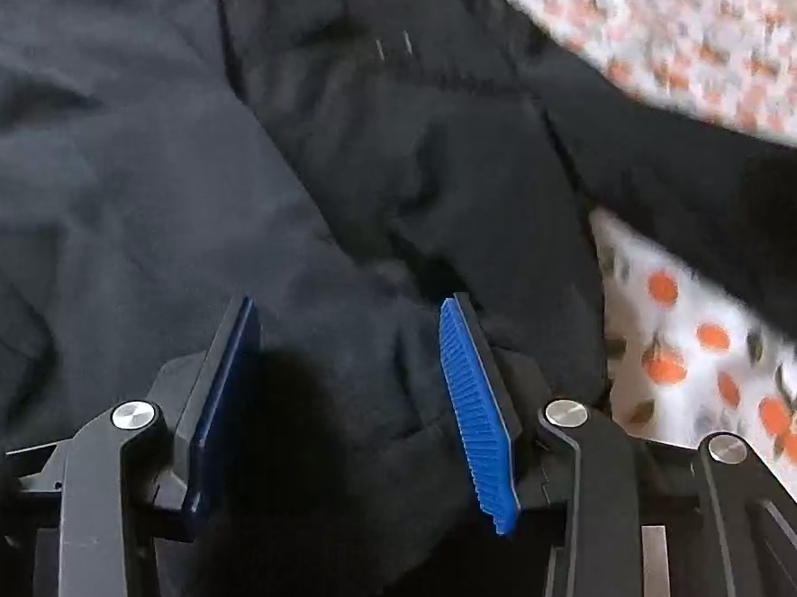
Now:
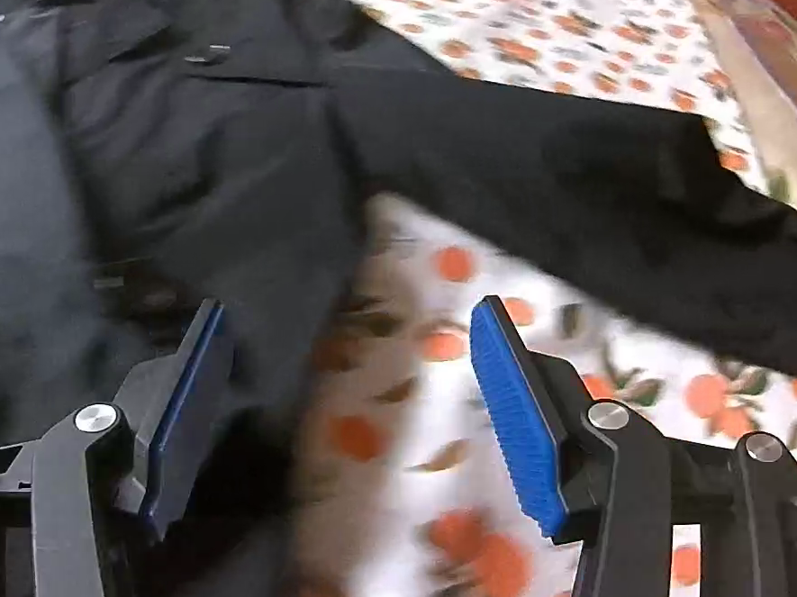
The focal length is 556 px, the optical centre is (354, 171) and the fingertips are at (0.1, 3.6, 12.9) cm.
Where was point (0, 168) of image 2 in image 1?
[185, 152]
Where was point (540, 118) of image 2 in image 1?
[726, 151]
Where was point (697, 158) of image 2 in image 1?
out of view
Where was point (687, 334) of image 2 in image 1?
out of view
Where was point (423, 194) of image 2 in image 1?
[635, 216]
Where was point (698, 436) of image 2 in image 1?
out of view
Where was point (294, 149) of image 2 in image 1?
[516, 160]
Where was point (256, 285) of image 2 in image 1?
[518, 304]
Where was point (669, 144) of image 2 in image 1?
out of view
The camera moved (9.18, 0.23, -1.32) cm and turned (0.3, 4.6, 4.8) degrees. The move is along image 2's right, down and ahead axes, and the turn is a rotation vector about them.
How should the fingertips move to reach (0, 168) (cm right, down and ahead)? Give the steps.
Match in image 1: (185, 152)
Lens distortion: too large to triangulate
Estimated depth ≈ 24.9 cm
Right of the camera ≈ -18.6 cm
Down from the camera ≈ -0.1 cm
From the fingertips = (right, down, depth) − fingertips = (-18.6, -0.1, 24.9) − (0.1, 3.6, 12.9) = (-18.7, -3.7, 12.0) cm
Between the fingers? no
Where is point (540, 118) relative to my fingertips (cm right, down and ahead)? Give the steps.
Match in image 1: (726, 151)
Lens distortion: too large to triangulate
Estimated depth ≈ 29.0 cm
Right of the camera ≈ 10.1 cm
Down from the camera ≈ -2.9 cm
From the fingertips = (right, down, depth) − fingertips = (10.1, -2.9, 29.0) − (0.1, 3.6, 12.9) = (10.0, -6.5, 16.1) cm
Between the fingers? no
